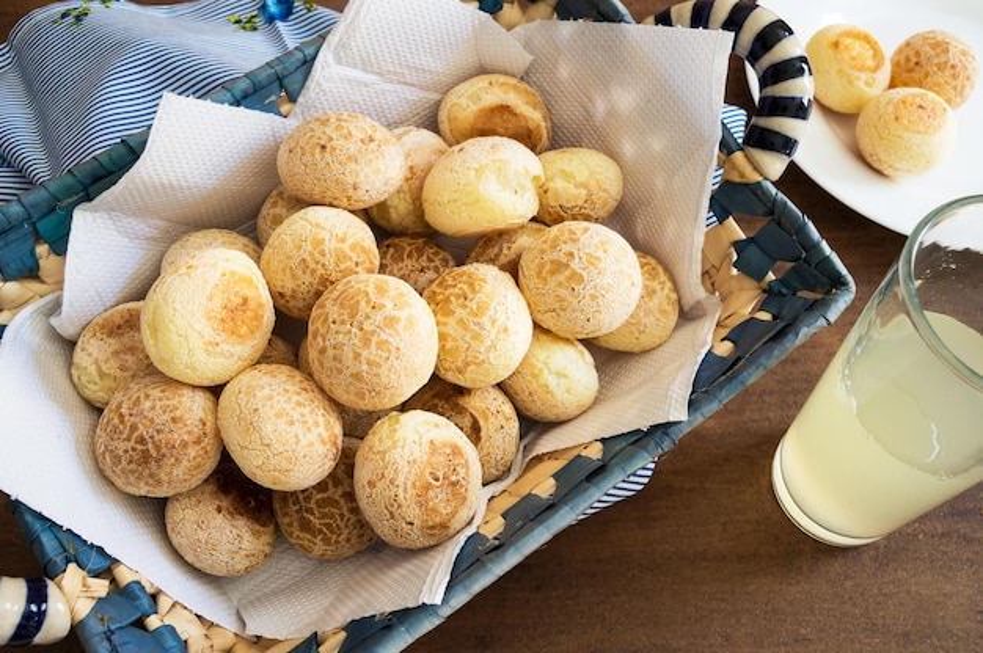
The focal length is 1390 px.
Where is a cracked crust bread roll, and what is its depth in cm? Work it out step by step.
Location: (416, 479)
Opposite edges: (409, 412), (423, 548)
Size in pixels = sqrt((423 - 409)^2 + (548 - 412)^2) = 137 px
Actual size: about 4.9 cm
Depth = focal length * actual size / size in pixels = 1390 * 4.9 / 137 = 49.7 cm
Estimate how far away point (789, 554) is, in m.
0.580
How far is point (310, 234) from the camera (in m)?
0.526
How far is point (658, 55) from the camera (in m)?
0.565
